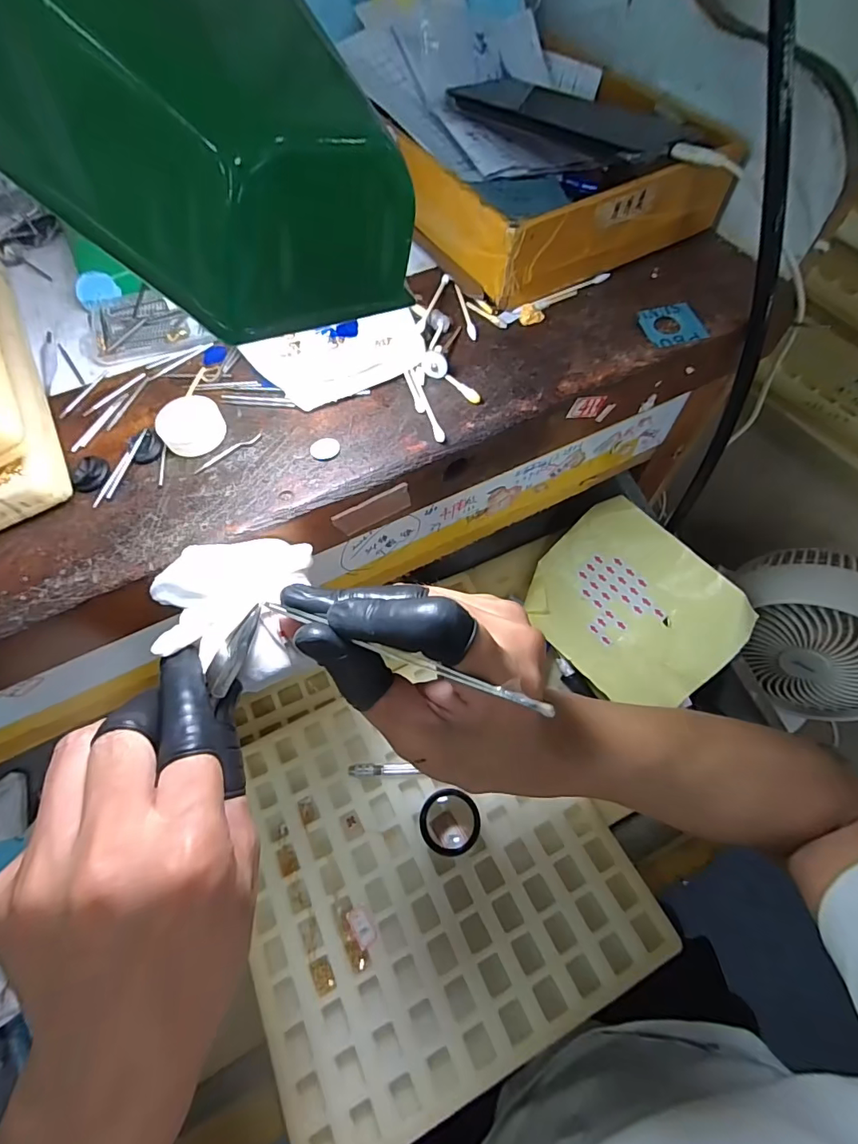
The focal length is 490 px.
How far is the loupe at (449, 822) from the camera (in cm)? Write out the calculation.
Opposite edges: (449, 787), (449, 858)
Real size ≈ 5.1 cm
Apparent size = 858 - 787 = 71 px
Distance from the camera = focal length · real size / apparent size = 490 · 5.1 / 71 = 35.2 cm
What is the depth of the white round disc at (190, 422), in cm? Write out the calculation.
Opposite edges: (154, 426), (226, 426)
Real size ≈ 3.9 cm
Apparent size = 226 - 154 = 72 px
Distance from the camera = focal length · real size / apparent size = 490 · 3.9 / 72 = 26.5 cm
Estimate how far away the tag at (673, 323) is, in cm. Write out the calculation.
Opposite edges: (641, 332), (702, 321)
Real size ≈ 3.7 cm
Apparent size = √((702 - 641)² + (332 - 321)²) = 62 px
Distance from the camera = focal length · real size / apparent size = 490 · 3.7 / 62 = 29.2 cm
